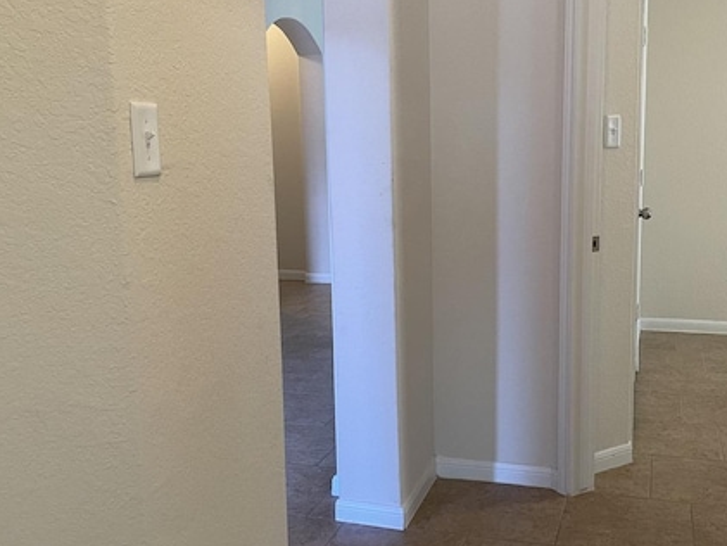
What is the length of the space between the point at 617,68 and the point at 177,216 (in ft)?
6.85

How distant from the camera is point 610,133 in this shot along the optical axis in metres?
2.86

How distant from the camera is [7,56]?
1127 millimetres

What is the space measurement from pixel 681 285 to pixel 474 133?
2983mm

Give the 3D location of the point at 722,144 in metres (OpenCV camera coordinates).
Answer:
(2.30, -0.82, 4.95)

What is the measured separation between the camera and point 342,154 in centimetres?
258

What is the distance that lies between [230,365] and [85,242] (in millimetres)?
452

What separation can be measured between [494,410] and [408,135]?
108 cm

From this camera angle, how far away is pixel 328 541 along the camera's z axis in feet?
8.66

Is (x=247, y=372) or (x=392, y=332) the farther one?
(x=392, y=332)

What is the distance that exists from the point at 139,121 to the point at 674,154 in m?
4.52

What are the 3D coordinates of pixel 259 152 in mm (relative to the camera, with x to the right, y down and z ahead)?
(-207, -242, 1645)

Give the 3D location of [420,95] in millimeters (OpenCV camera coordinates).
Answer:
(199, -613, 2776)

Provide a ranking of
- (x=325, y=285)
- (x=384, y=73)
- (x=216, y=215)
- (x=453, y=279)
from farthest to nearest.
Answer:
1. (x=325, y=285)
2. (x=453, y=279)
3. (x=384, y=73)
4. (x=216, y=215)

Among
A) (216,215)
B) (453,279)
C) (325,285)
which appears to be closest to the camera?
(216,215)

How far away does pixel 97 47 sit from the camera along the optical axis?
1.17 meters

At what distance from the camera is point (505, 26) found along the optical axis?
2.75 metres

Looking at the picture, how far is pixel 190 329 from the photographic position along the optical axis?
1424 mm

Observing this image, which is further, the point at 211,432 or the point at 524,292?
the point at 524,292

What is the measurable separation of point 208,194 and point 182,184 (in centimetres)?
9

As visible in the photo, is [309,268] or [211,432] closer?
[211,432]

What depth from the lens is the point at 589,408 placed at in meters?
2.83

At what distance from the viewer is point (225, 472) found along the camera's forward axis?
5.15ft
